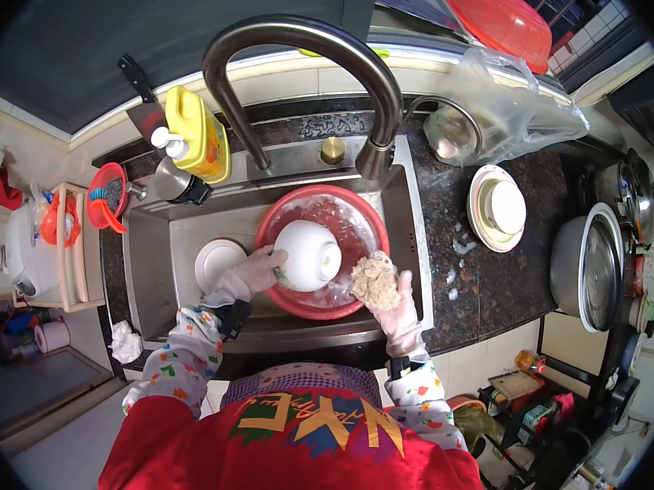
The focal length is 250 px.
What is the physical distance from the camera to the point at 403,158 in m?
0.524

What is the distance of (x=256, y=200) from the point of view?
69.6cm

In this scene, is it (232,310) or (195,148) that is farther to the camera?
(232,310)

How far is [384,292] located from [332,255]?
5.31 inches

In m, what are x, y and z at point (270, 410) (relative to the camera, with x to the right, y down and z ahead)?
(-0.056, 0.168, 0.209)

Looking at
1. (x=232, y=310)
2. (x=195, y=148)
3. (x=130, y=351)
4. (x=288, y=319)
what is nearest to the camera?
(x=195, y=148)

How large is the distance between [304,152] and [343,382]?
1.494 ft

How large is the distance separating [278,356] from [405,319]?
0.905 feet

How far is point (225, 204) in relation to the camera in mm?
703

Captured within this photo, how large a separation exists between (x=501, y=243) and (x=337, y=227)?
404mm

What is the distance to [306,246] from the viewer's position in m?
0.470

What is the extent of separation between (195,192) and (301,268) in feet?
0.982

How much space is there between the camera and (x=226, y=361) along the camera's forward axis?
490 mm

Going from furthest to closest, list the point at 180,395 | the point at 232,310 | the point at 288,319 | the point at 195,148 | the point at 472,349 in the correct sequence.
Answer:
the point at 472,349, the point at 288,319, the point at 232,310, the point at 195,148, the point at 180,395

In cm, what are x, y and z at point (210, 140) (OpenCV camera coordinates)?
(-20.6, -18.7, 38.4)

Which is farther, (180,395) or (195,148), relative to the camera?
(195,148)

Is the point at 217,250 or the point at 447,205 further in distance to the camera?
the point at 217,250

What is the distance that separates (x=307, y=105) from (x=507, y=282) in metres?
0.641

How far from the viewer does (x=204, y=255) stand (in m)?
0.689

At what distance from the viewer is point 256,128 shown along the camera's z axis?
519 millimetres

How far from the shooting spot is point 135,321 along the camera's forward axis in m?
0.497

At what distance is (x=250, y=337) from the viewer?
52.9cm

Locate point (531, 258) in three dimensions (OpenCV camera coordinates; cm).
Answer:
(55.9, 3.7, 51.6)
